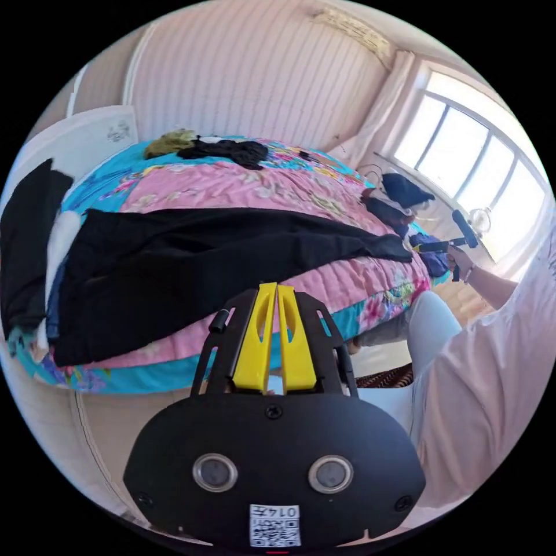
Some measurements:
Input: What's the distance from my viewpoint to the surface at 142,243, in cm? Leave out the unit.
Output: 28.1
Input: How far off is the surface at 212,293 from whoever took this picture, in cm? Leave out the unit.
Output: 26.7
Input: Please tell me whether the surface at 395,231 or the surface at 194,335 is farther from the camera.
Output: surface at 395,231
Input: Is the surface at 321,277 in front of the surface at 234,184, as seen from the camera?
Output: yes
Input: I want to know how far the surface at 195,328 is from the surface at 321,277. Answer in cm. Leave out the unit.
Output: 28.9
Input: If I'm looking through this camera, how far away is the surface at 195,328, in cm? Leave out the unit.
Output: 25.1
